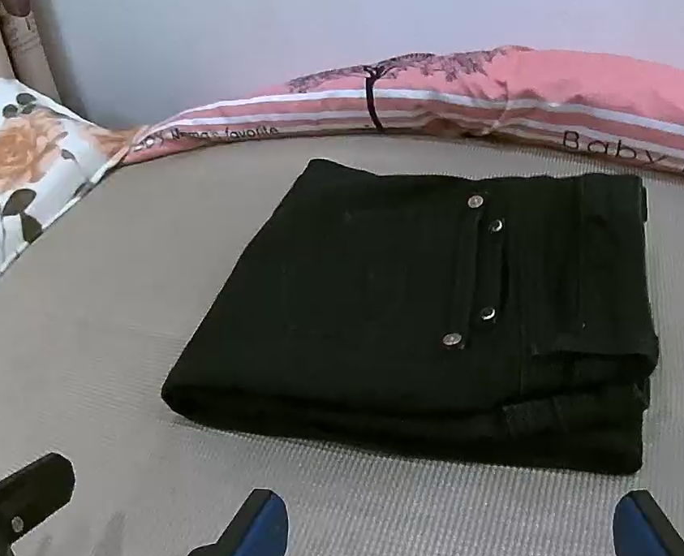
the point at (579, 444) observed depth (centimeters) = 19
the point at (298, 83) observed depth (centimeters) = 54
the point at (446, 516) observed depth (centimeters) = 20
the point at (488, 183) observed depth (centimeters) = 32
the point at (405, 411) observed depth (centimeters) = 22
